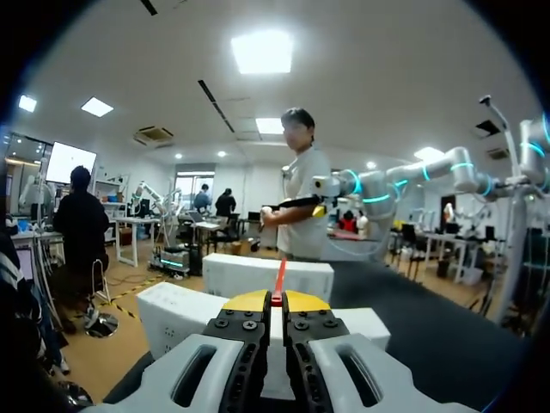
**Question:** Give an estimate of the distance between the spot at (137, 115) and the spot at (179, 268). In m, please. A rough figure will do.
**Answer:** 2.81

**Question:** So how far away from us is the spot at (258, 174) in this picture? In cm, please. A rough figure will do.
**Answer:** 521

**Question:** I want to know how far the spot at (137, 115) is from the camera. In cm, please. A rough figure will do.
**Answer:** 220

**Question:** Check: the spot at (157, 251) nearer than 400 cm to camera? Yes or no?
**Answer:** Yes

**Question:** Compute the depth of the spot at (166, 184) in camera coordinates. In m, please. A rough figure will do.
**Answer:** 5.25

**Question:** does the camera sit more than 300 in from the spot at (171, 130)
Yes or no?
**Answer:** No

